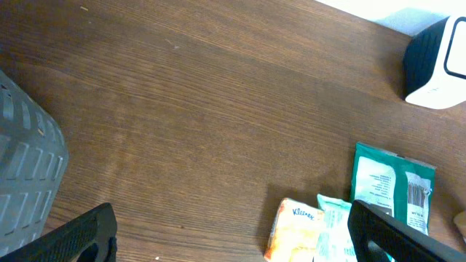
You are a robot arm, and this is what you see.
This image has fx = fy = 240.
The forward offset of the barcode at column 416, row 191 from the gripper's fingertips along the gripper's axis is 20 centimetres.
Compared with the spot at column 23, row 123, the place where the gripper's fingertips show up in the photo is lower.
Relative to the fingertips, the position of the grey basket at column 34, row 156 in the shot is higher.
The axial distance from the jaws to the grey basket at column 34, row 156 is 9 centimetres.
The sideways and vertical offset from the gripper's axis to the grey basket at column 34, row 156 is 16 centimetres to the left and 3 centimetres down.
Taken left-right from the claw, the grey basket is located 16 centimetres to the left.
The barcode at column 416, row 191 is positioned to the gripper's right.
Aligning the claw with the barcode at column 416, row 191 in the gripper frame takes 27 centimetres to the right and 16 centimetres down.
